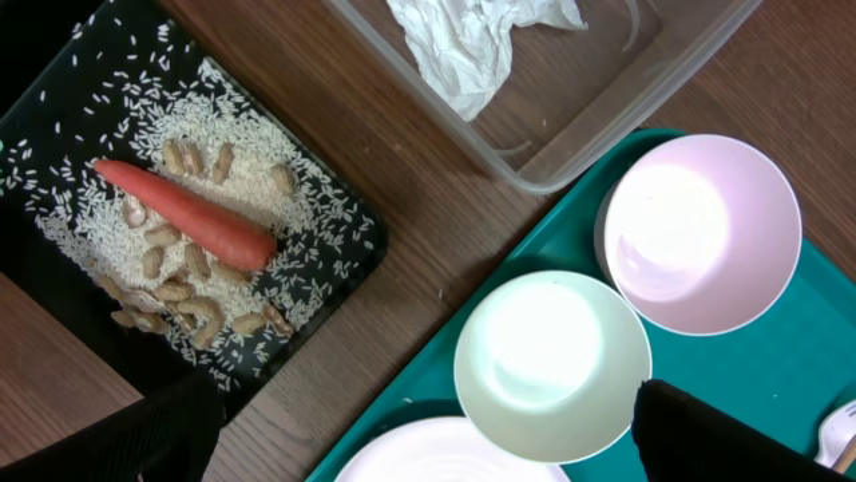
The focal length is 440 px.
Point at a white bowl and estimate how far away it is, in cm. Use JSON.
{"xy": [554, 348], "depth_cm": 29.6}
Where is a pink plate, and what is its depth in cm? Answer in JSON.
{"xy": [435, 449], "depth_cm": 30.6}
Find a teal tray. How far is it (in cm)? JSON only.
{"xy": [771, 372], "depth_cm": 30.8}
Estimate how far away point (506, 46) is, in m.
0.282
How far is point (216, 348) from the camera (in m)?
0.305
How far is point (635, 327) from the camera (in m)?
0.261
